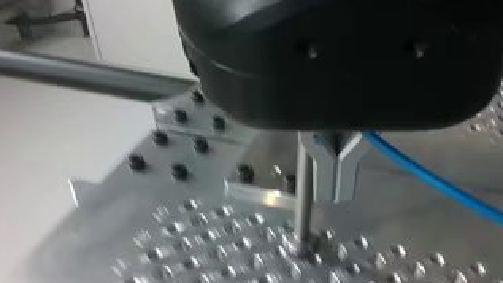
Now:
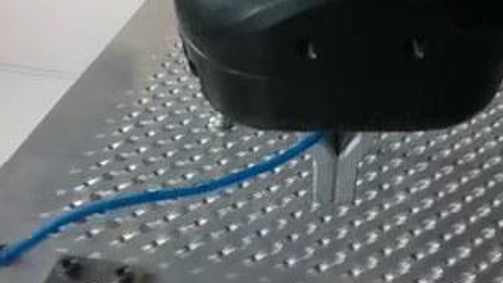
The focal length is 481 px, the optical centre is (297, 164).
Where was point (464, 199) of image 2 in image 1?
out of view
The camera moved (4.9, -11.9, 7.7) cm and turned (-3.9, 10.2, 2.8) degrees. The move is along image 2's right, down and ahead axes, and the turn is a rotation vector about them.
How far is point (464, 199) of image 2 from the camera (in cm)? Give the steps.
Match in image 1: out of view, so can't triangulate
Depth ≈ 35.4 cm
